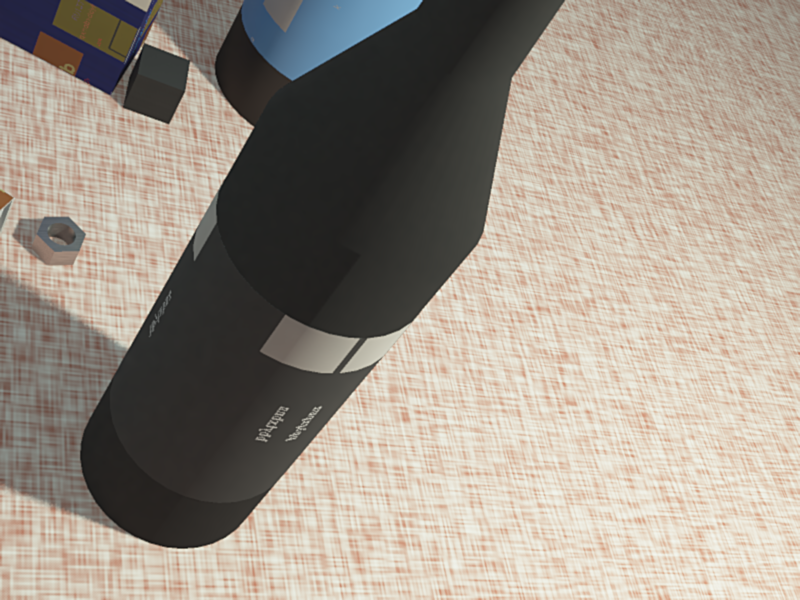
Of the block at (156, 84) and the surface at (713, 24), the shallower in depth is the block at (156, 84).
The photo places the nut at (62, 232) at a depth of 50.9 centimeters.
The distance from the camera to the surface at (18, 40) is 56.6 centimeters.
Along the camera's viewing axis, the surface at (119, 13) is 54.5 centimeters out.
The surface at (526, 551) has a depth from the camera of 53.5 centimeters.
